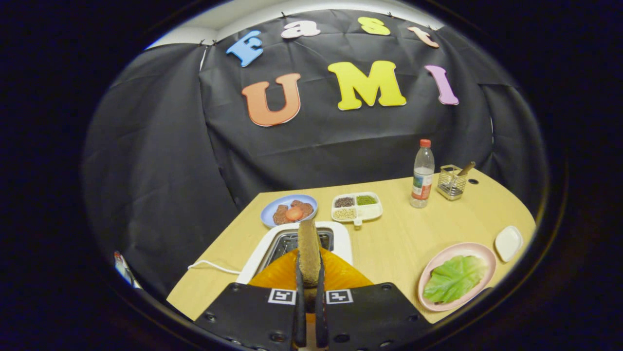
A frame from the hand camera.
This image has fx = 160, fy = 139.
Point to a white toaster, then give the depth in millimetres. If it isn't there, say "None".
<340, 234>, 186 mm
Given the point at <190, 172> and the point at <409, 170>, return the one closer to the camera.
The point at <190, 172>
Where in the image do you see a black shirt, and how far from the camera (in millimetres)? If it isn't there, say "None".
None
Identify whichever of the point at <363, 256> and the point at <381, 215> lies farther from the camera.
The point at <381, 215>
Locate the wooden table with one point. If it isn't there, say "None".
<404, 234>
